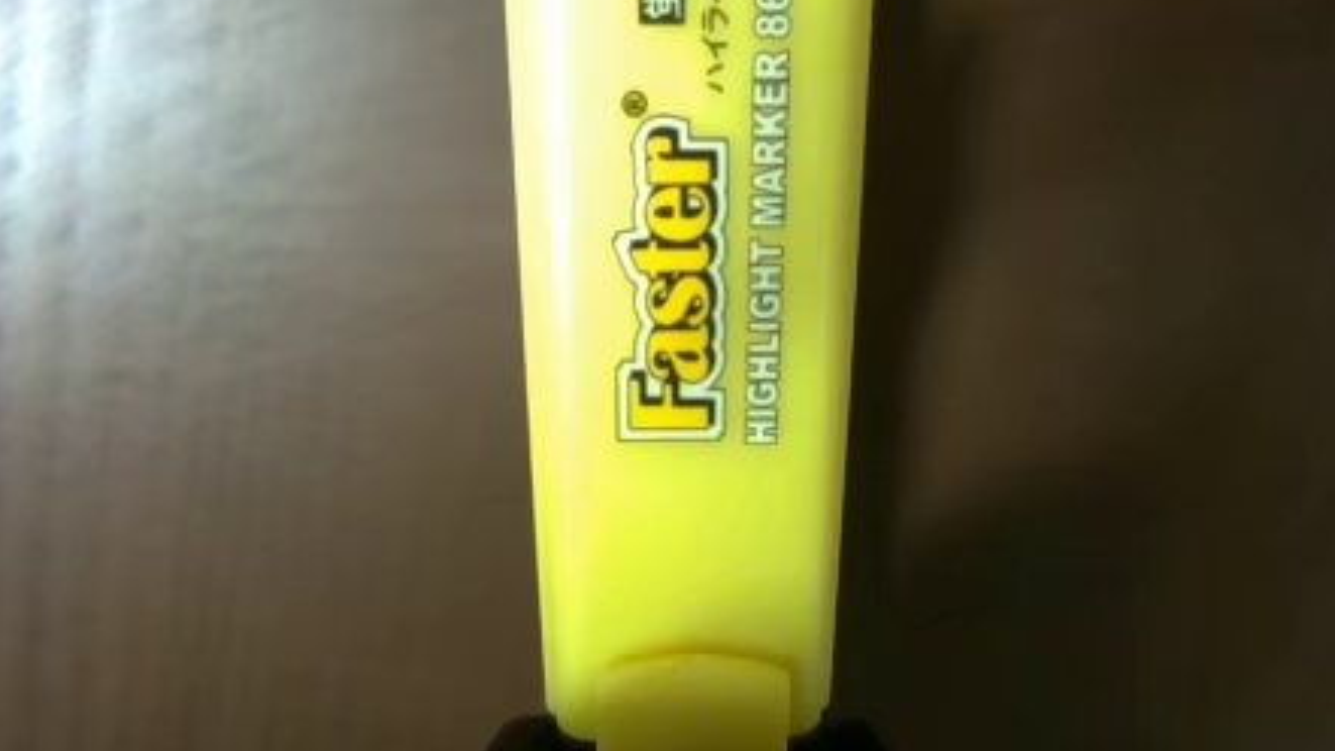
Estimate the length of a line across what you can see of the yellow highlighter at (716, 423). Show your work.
Actual span ~ 2.2 cm
Edges: (531, 423), (843, 423)
Span in pixels = 843 - 531 = 312 px
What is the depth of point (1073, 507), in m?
0.11
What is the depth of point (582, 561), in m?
0.07
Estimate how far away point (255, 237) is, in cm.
9.2
